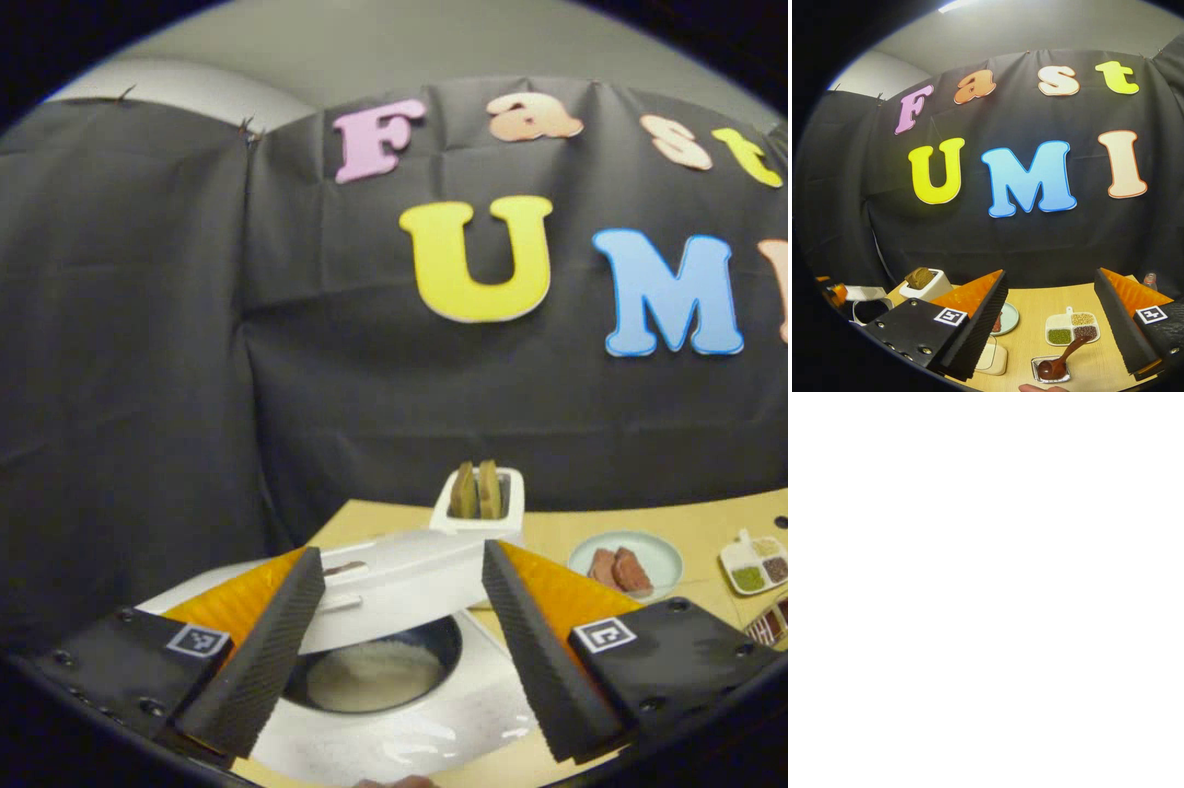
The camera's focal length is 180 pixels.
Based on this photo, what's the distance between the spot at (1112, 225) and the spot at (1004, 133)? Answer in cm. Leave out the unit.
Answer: 58.9
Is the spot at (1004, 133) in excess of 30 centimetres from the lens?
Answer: Yes.
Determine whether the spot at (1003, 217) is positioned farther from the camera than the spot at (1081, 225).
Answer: Yes.
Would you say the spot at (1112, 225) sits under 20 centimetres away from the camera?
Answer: No.
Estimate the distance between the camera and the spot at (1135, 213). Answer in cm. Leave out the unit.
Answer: 47.3
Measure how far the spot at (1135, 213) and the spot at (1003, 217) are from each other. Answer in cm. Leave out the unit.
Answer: 51.2
